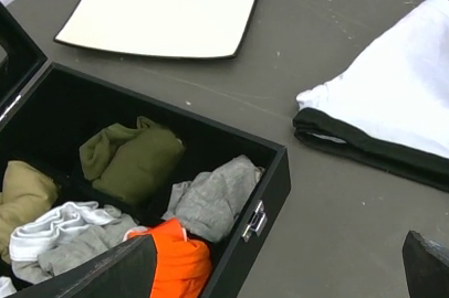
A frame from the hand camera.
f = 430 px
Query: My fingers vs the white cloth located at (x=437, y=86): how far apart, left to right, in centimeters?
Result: Maybe 15.7 cm to the right.
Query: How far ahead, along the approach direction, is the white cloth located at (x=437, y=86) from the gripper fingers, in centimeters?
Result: About 27.1 cm along the axis.
